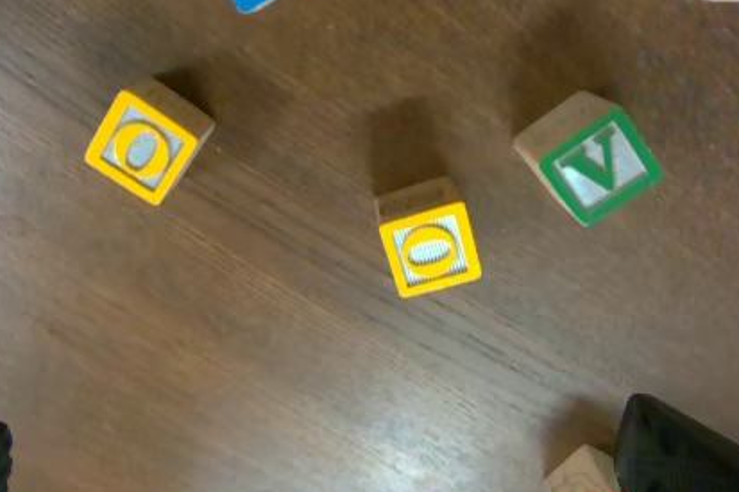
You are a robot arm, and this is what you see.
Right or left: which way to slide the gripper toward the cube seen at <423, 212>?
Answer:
Right for the cube seen at <423, 212>.
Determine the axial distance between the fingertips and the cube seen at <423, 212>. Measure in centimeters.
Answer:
11.3 cm.
